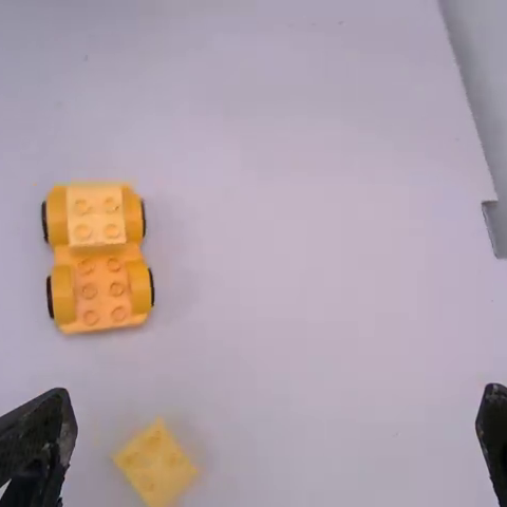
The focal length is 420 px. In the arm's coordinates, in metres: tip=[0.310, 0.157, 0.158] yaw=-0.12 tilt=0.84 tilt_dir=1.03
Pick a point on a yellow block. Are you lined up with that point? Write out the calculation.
Yellow block: at (155, 462)
Where the gripper would land if lowered vertically: (152, 392)
Gap right in the image ≈ 0.002 m
Gap up in the image ≈ -0.039 m
Image right, in the arm's axes = (cos(yaw), sin(yaw)) = (cos(-0.12), sin(-0.12)) = (0.993, -0.120)
Image up, in the arm's axes = (-sin(yaw), cos(yaw)) = (0.120, 0.993)
Move = gap right × image right + gap up × image up = 0.002 × (0.993, -0.120) + (-0.039) × (0.120, 0.993) = (-0.003, -0.039) m
New position = tip + move = (0.310, 0.157) + (-0.003, -0.039) = (0.307, 0.118) m
Distance to move = √((-0.003)² + (-0.039)²) = 0.039 m
Lined up (within 0.02 m)? 0.039 ≥ 0.02, so no
